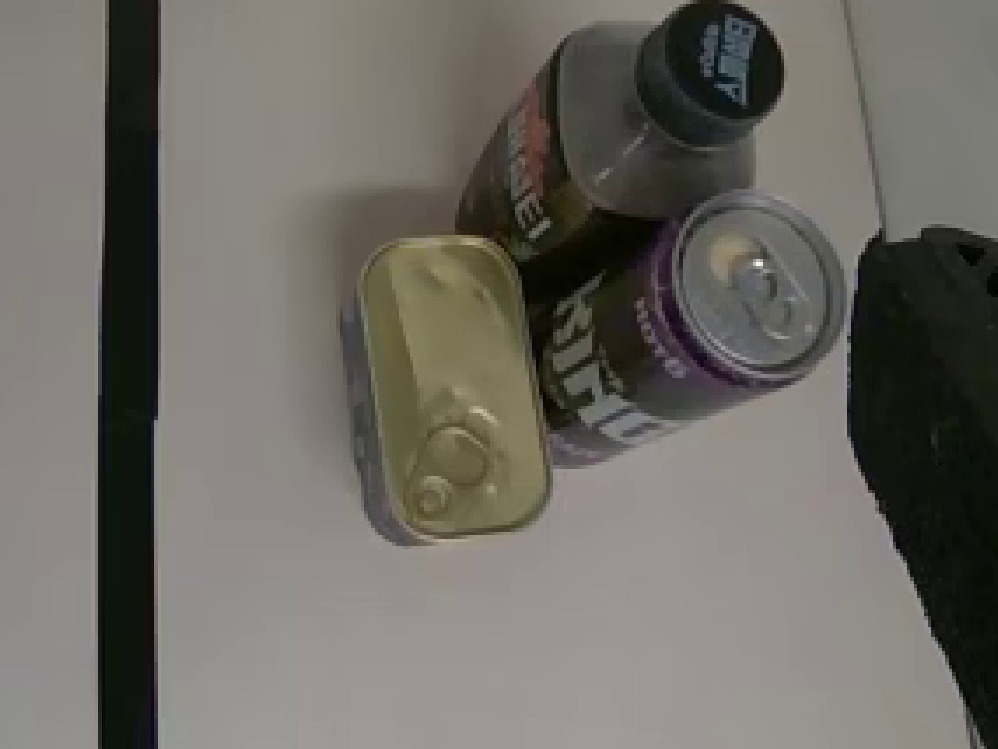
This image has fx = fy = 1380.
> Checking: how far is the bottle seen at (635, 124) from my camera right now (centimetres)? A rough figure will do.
Depth: 40 centimetres.
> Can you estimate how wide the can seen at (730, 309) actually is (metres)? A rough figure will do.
Something like 0.05 metres.
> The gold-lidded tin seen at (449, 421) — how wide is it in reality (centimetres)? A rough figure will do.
Probably around 6 centimetres.
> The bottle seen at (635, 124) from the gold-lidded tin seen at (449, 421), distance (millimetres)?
It comes to 118 millimetres.
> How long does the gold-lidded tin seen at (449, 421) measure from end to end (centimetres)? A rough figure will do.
Around 10 centimetres, longest side.
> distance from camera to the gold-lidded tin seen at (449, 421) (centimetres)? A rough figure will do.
Roughly 45 centimetres.
